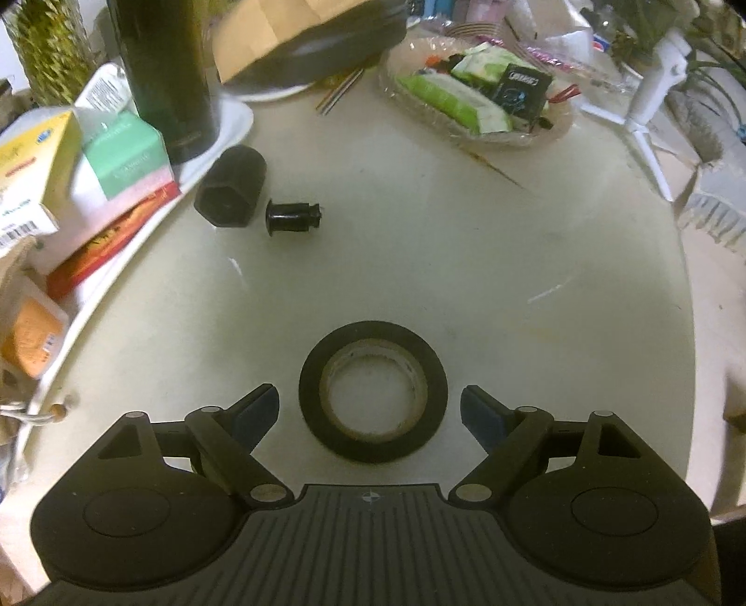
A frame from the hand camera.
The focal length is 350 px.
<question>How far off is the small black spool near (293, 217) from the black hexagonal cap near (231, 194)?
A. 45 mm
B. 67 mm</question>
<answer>A. 45 mm</answer>
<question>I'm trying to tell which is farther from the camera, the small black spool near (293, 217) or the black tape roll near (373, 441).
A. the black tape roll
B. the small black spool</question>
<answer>B. the small black spool</answer>
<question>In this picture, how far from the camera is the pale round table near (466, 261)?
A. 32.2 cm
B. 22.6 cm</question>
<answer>B. 22.6 cm</answer>
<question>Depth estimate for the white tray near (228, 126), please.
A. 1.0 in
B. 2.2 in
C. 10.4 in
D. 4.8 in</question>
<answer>C. 10.4 in</answer>
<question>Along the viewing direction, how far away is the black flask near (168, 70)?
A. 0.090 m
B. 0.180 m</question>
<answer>B. 0.180 m</answer>
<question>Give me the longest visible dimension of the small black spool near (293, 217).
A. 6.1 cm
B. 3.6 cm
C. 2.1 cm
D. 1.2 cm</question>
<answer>B. 3.6 cm</answer>
